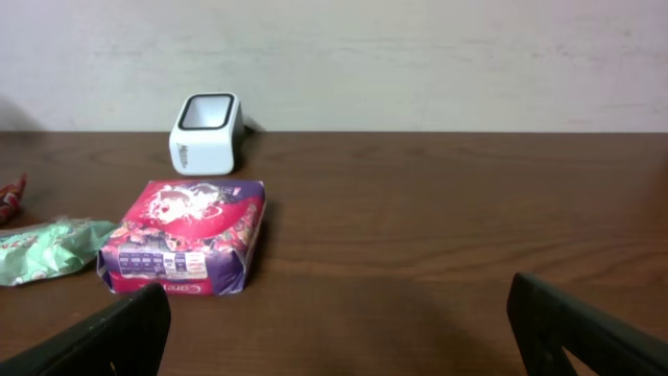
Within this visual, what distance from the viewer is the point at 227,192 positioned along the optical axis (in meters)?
0.330

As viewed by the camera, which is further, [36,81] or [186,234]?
[36,81]

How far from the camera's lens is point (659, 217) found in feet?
1.220

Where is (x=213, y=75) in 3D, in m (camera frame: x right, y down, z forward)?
(-0.198, -0.187, 0.569)

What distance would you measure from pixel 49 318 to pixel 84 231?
77 millimetres

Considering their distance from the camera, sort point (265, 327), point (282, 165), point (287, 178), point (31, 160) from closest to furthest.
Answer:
point (265, 327) < point (287, 178) < point (282, 165) < point (31, 160)

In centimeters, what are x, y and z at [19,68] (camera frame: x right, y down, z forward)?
(-54.7, -20.7, 58.9)

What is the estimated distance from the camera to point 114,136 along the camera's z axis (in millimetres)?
618

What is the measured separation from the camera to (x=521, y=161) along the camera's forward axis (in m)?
0.488

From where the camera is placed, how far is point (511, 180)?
1.467 ft

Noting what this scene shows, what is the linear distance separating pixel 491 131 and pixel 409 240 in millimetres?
334

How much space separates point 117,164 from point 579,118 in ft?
2.464

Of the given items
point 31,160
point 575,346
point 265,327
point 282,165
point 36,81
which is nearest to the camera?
point 575,346

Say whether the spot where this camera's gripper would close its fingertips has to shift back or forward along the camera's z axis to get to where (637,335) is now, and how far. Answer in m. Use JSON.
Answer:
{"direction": "back", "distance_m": 0.033}

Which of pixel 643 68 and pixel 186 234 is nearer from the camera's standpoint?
pixel 186 234

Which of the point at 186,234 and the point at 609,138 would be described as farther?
the point at 609,138

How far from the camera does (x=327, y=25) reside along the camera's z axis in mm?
514

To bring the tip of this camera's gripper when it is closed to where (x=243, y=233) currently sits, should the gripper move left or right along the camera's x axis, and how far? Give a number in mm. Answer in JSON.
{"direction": "left", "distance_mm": 76}

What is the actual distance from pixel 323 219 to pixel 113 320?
0.319 m

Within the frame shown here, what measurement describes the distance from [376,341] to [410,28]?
442 millimetres

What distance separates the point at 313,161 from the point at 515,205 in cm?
27.4

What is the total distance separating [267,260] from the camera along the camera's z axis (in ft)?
1.102

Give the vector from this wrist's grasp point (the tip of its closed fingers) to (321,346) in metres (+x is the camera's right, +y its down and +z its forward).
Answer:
(-0.007, 0.086, 0.162)

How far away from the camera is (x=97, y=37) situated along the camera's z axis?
0.551 m

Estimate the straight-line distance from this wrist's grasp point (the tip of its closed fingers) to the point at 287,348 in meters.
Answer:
0.187

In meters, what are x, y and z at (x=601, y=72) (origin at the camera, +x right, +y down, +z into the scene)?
(0.418, -0.176, 0.517)

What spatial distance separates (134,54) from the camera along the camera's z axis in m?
0.561
